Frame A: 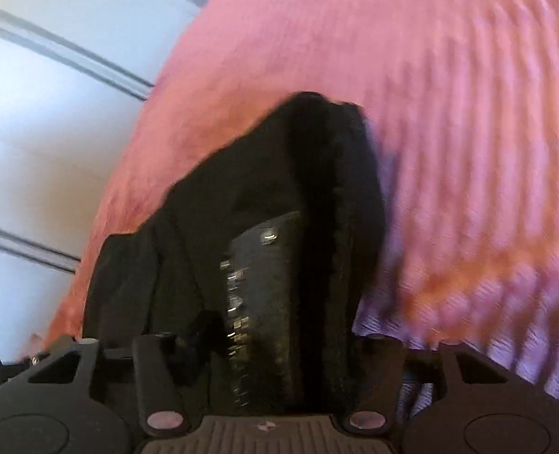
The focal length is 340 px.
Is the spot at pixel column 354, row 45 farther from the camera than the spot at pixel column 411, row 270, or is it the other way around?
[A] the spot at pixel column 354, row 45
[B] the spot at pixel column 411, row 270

[A] the spot at pixel column 354, row 45

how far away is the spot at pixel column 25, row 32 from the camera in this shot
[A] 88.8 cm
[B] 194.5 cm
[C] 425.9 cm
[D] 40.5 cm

[A] 88.8 cm

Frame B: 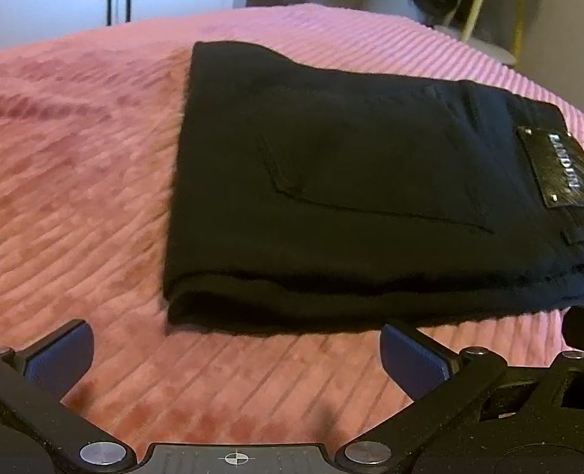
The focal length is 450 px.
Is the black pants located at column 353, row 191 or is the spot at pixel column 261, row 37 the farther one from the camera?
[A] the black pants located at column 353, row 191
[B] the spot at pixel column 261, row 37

[B] the spot at pixel column 261, row 37

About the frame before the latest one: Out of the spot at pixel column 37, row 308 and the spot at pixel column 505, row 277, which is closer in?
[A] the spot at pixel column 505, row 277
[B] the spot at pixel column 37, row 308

[A] the spot at pixel column 505, row 277

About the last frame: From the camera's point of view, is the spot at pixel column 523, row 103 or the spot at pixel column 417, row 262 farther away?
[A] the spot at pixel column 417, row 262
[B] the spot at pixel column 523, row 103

[B] the spot at pixel column 523, row 103

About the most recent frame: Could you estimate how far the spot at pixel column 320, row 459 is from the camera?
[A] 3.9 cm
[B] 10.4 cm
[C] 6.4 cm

[C] 6.4 cm

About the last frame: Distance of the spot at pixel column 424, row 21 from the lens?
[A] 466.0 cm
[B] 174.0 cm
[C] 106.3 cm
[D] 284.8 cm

[B] 174.0 cm

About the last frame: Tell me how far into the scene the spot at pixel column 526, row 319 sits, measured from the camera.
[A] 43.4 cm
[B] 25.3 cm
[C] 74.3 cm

[B] 25.3 cm

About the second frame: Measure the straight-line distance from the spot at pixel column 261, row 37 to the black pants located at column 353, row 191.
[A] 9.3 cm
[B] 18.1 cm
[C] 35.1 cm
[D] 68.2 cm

[C] 35.1 cm

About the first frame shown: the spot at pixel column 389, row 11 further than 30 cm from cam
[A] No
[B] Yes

[A] No

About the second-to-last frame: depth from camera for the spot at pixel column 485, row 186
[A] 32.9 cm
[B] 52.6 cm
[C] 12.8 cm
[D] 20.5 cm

[C] 12.8 cm

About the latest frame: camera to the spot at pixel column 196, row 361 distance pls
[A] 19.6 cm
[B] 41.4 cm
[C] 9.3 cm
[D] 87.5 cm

[A] 19.6 cm

